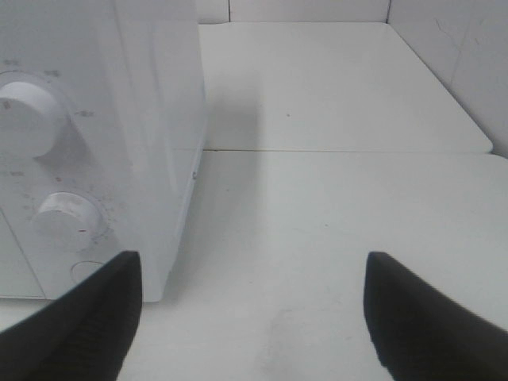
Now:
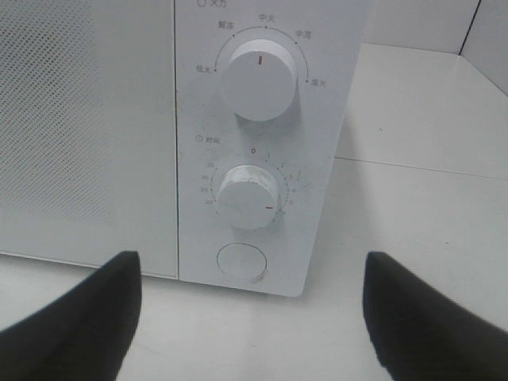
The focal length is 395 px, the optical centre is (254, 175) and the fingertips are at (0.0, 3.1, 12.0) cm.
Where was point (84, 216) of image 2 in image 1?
out of view
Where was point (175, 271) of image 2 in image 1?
[40, 292]
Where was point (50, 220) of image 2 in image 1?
out of view
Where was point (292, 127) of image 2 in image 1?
[83, 154]
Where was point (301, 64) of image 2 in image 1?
[64, 99]
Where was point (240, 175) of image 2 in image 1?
[46, 205]
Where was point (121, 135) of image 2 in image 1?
out of view
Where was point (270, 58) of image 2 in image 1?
[14, 102]
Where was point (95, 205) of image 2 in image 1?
out of view
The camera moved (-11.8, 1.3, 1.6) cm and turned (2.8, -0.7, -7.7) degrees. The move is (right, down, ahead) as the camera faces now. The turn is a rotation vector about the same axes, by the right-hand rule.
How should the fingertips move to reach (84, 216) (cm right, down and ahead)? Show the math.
Match in image 1: out of view, so can't triangulate
Depth ~ 27.9 cm
Right of the camera = (x - centre x) * depth / focal length = (84 - 254) * 27.9 / 395 = -12.0 cm
Down from the camera = (y - centre y) * depth / focal length = (216 - 175) * 27.9 / 395 = 2.9 cm
From the fingertips = (right, down, depth) - fingertips = (-12.0, 2.9, 27.9) - (0.0, 3.1, 12.0) = (-12.0, -0.2, 15.9) cm
If I closed now, would that point be between the fingertips? no
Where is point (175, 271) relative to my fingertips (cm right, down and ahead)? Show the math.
Match in image 1: (40, 292)
Lens distortion: small
Without the rotation = (40, 292) rotated by (-2.8, 0.7, 7.7) degrees = (28, 283)
Parallax in x = 28 - 175 = -147 px
Pixels from centre = 28 - 254 = -226 px
Depth = (focal length * move right - pixels from centre * move ahead) / parallax = (395 * (-11.8) - (-226) * 1.6) / (-147) = (-4661 - (-361.6)) / (-147) = -4299.4 / (-147) = 29.2 cm
Right of the camera = (x - centre x) * depth / focal length = (175 - 254) * 29.2 / 395 = -5.8 cm
Down from the camera = (y - centre y) * depth / focal length = (271 - 175) * 29.2 / 395 = 7.1 cm
From the fingertips = (right, down, depth) - fingertips = (-5.8, 7.1, 29.2) - (0.0, 3.1, 12.0) = (-5.8, 4.0, 17.2) cm
If I closed now, would that point be between the fingertips? no
